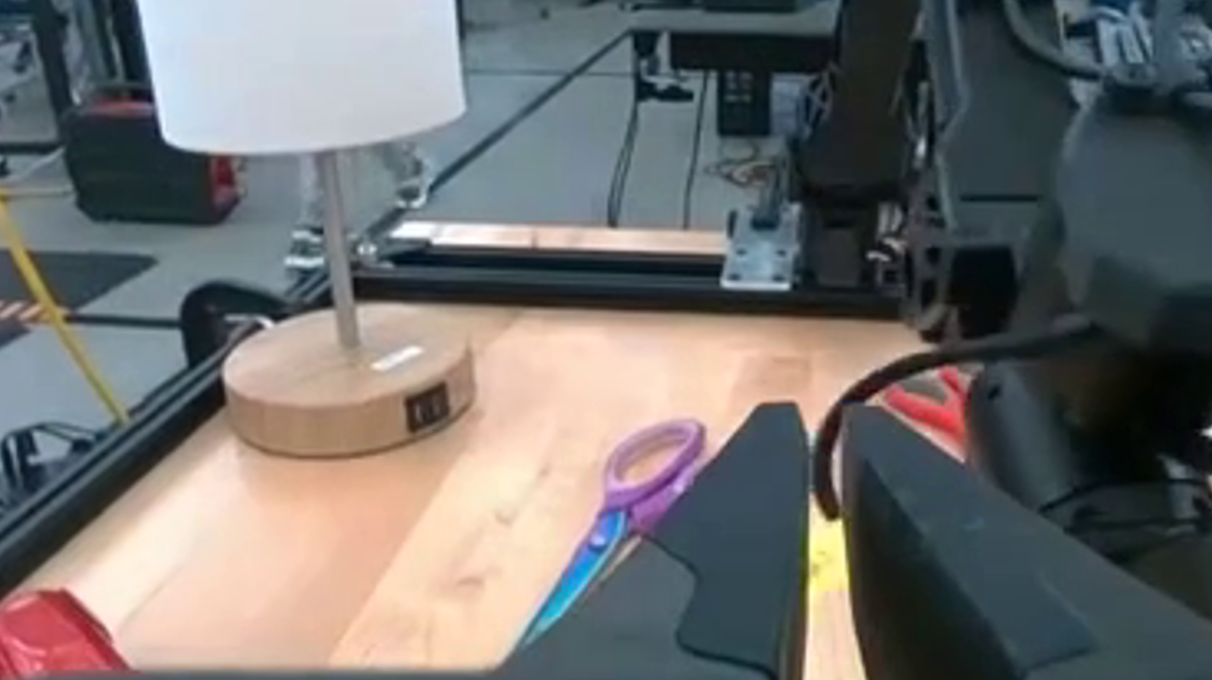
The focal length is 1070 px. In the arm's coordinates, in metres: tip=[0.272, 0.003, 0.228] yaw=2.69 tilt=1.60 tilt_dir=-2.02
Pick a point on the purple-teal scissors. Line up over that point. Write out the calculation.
Purple-teal scissors: pixel (635, 496)
Spot straight below the gripper: below the picture
Gap right in the picture ≈ -0.057 m
Gap up in the picture ≈ 0.366 m
Picture right, in the arm's axes = (cos(yaw), sin(yaw)) = (cos(2.69), sin(2.69)) = (-0.900, 0.436)
Picture up, in the arm's axes = (-sin(yaw), cos(yaw)) = (-0.436, -0.900)
Move = gap right × picture right + gap up × picture up = -0.057 × (-0.900, 0.436) + 0.366 × (-0.436, -0.900) = (-0.108, -0.354) m
Goal = tip + move = (0.272, 0.003) + (-0.108, -0.354) = (0.164, -0.351) m
Distance to move = √((-0.108)² + (-0.354)²) = 0.370 m
Already lined up (within 0.02 m)? 0.370 ≥ 0.02, so no
